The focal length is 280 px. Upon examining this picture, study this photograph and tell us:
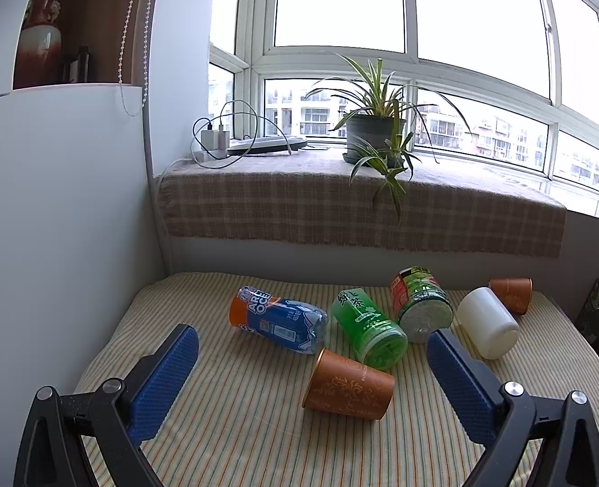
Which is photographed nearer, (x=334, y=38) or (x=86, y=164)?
(x=86, y=164)

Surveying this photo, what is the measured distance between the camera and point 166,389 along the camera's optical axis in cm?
7.8

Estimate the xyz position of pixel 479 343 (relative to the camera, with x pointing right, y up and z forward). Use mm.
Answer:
(253, -140, 309)

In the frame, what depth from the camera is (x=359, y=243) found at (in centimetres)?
51.9

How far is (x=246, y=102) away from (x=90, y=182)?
0.899 meters

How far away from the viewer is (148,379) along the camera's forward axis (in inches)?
2.74

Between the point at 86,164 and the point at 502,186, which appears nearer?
the point at 86,164

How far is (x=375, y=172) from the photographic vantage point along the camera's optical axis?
512mm

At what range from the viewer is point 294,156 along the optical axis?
0.689 metres

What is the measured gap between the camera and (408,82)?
1.007 m

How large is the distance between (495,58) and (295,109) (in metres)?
1.101

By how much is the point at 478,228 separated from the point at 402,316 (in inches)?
11.31

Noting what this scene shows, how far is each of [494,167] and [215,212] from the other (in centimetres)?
130.1

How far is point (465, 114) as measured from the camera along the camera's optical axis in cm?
105.4

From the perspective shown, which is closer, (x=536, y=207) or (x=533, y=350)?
(x=533, y=350)

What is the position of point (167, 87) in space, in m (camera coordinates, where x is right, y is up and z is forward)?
(-0.302, 0.355, 0.503)

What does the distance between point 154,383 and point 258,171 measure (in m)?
0.469

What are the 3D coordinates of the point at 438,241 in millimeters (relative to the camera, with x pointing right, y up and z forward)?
(273, 6, 494)

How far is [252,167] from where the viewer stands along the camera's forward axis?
54.2 cm

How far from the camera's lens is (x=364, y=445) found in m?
0.224

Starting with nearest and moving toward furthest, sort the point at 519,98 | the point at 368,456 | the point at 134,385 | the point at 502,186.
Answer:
the point at 134,385 < the point at 368,456 < the point at 502,186 < the point at 519,98

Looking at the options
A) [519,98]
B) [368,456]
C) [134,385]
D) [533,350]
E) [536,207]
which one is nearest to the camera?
[134,385]

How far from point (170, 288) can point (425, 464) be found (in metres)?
0.497
